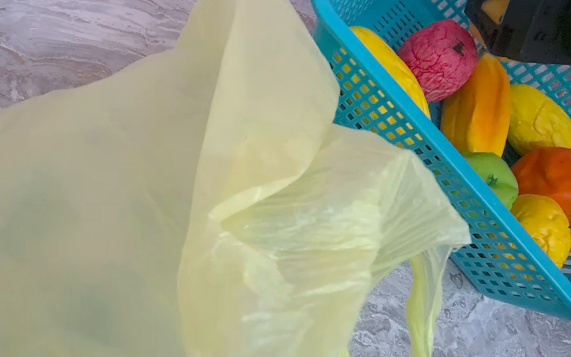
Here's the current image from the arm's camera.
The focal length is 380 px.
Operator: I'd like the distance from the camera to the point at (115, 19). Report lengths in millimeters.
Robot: ~337 mm
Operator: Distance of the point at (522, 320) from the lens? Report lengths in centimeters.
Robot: ~43.3 cm
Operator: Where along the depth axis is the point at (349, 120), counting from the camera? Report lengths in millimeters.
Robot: ~380 mm
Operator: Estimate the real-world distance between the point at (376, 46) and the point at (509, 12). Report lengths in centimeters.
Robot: ~9.5 cm
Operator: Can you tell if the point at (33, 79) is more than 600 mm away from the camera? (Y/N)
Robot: N
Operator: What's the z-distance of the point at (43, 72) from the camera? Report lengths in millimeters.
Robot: ~295 mm
